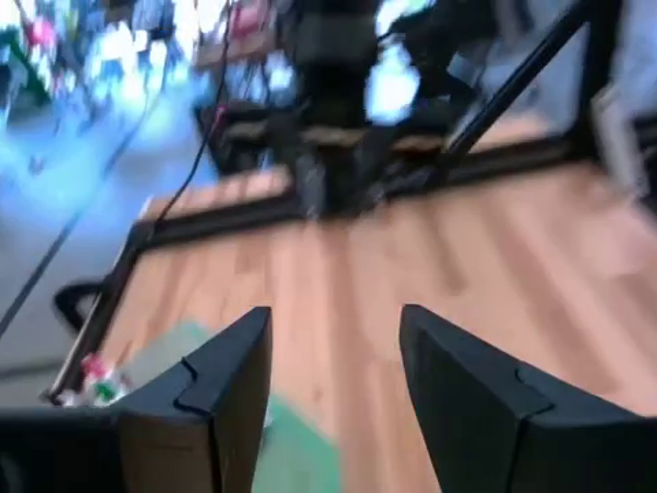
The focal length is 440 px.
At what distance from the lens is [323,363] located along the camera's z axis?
49.3 centimetres

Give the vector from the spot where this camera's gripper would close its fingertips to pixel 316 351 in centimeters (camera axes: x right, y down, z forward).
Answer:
(-1.7, 10.0, 39.7)

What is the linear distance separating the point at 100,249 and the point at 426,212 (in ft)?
7.179

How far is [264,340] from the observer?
0.090 metres

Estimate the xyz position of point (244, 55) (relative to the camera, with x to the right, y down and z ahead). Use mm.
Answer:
(-328, -739, 1700)

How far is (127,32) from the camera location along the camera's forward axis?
387.2 cm

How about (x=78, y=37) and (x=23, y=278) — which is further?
(x=78, y=37)

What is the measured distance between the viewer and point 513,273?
54.2 cm

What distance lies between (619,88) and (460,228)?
0.927 ft

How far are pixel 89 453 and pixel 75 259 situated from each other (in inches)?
105.13

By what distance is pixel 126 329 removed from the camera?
0.598m

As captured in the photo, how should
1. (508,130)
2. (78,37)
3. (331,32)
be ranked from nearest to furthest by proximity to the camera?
(331,32) < (508,130) < (78,37)

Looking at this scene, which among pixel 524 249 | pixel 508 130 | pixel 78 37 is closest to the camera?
pixel 524 249

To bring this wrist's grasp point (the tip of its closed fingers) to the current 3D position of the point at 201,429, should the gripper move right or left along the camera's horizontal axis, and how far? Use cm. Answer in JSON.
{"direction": "left", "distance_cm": 1.8}

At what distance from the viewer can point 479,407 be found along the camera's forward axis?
70 millimetres

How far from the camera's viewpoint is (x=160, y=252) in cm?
72.6

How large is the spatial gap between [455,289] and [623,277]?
17.8 cm

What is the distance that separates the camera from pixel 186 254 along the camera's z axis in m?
0.708

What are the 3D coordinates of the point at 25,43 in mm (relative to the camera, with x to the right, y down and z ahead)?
(-2788, -1871, 3872)

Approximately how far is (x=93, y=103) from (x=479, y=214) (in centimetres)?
475.8

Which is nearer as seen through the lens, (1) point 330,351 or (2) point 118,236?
(1) point 330,351

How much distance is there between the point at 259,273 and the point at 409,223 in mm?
229

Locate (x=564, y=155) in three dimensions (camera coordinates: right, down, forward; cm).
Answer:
(35.2, -13.6, 68.7)

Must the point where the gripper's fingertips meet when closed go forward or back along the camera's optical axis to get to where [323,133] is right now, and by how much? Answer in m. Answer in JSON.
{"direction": "forward", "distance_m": 0.241}

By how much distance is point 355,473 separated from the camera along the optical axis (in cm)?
39.4

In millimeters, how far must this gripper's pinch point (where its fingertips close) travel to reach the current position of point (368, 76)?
267

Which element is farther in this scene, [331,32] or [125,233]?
[125,233]
